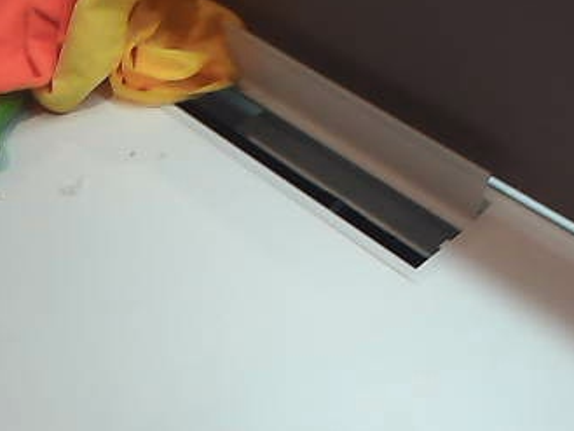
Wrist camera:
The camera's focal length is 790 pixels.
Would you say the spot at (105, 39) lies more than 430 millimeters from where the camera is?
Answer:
yes
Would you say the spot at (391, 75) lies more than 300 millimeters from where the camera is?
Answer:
yes
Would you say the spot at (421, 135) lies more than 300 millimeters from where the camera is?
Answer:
yes
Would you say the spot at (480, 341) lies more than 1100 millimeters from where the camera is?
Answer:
no
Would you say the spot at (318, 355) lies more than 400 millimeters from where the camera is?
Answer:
yes
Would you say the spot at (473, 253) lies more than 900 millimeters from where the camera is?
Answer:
no
